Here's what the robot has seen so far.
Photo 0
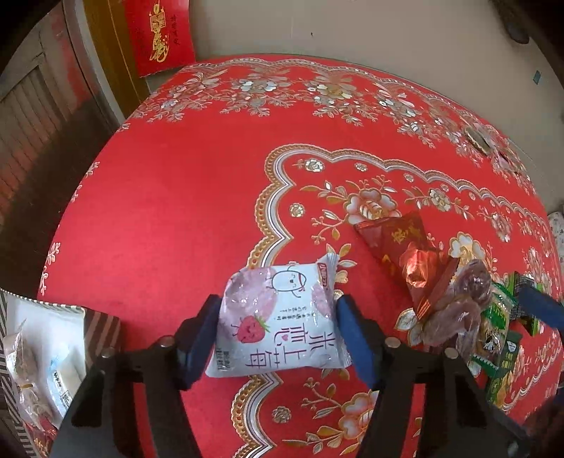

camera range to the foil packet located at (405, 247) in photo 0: 107 mm
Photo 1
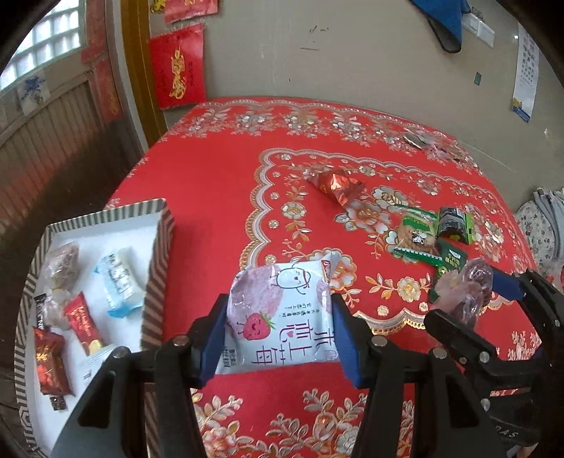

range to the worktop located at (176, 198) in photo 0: 154 mm
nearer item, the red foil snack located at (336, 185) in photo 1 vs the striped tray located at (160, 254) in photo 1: The striped tray
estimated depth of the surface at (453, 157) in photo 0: 203 mm
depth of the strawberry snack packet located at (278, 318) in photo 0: 96 mm
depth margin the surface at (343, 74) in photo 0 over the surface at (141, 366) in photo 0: 231 mm
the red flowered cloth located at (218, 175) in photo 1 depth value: 281 mm
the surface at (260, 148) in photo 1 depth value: 330 mm
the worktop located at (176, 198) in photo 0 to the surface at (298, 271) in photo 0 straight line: 112 mm
